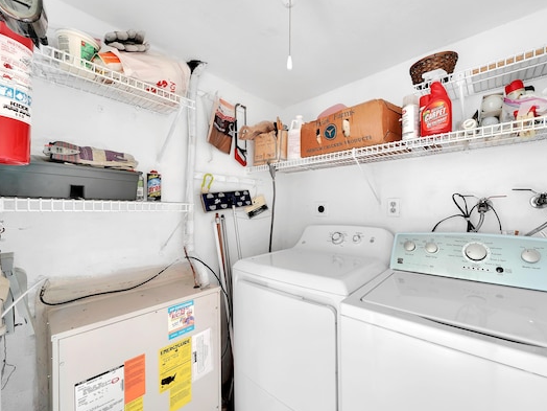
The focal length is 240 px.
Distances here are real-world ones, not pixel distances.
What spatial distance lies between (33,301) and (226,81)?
1746mm

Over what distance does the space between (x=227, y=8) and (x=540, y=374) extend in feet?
6.00

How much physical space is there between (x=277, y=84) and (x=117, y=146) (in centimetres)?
124

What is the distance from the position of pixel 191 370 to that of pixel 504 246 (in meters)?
1.69

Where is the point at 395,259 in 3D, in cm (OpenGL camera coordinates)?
(71, -31, -134)

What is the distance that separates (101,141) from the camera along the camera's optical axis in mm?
1378

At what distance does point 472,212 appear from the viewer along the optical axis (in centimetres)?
131

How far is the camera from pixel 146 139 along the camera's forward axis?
153 centimetres

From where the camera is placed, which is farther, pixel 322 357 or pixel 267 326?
pixel 267 326

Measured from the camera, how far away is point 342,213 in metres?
1.92

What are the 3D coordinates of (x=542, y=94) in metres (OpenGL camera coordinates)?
(1.10, 0.45, -0.88)

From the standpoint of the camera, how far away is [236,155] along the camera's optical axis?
1981mm

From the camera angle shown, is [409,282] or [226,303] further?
[226,303]

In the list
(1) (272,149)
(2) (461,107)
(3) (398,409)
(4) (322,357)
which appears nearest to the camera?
(3) (398,409)

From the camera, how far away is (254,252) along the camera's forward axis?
2.14m

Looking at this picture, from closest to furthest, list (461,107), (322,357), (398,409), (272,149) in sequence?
1. (398,409)
2. (322,357)
3. (461,107)
4. (272,149)

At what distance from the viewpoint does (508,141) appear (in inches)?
45.3

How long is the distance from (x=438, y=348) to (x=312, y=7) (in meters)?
1.55

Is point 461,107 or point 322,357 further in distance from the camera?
point 461,107

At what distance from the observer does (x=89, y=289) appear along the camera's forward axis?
1331 mm

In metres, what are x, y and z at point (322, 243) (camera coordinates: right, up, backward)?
(0.38, -0.28, -1.78)

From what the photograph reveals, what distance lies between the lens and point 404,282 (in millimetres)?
1110

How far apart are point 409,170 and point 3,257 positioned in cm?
213
